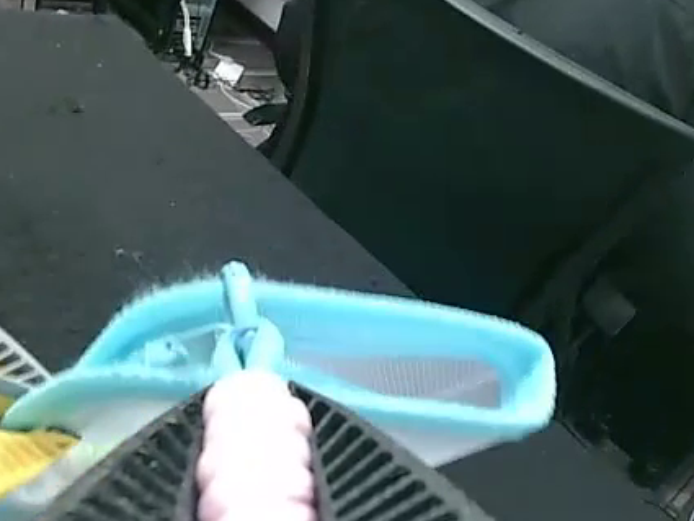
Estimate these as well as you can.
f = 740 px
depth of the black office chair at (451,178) 0.722m
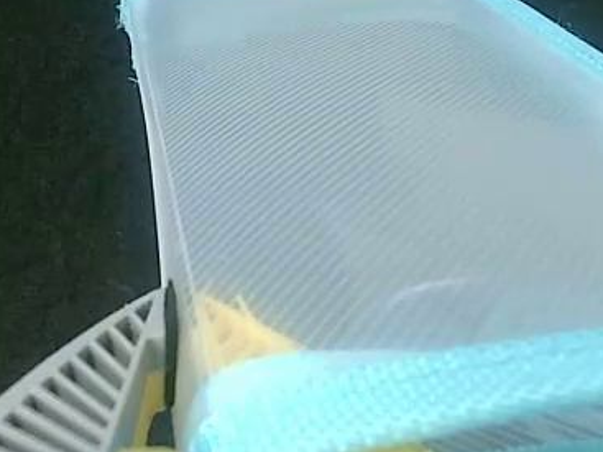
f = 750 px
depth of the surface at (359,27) 0.274m
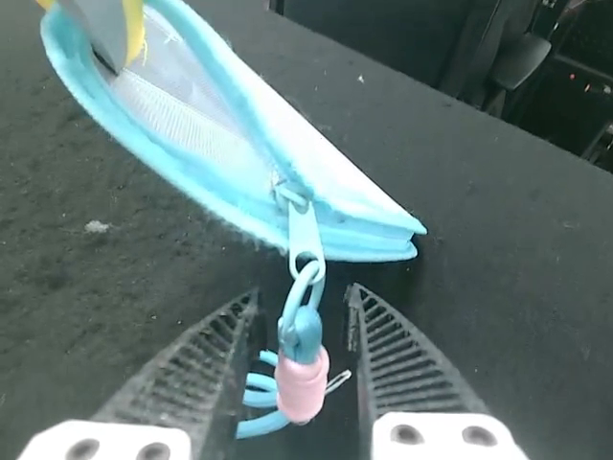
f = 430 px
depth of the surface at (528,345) 0.248m
